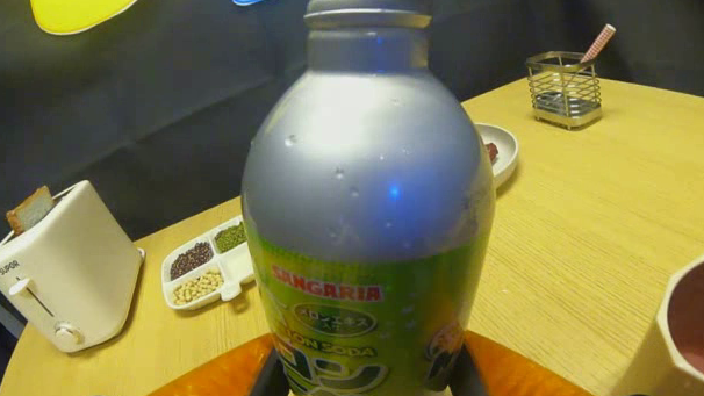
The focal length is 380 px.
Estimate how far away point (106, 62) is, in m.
0.52
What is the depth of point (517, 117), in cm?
58.1
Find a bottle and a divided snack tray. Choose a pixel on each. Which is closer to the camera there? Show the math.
Bottle: at (366, 187), depth: about 7.1 cm
Divided snack tray: at (232, 263), depth: about 39.3 cm
Compare the depths: 7.1 < 39.3
Answer: bottle
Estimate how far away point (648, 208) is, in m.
0.30
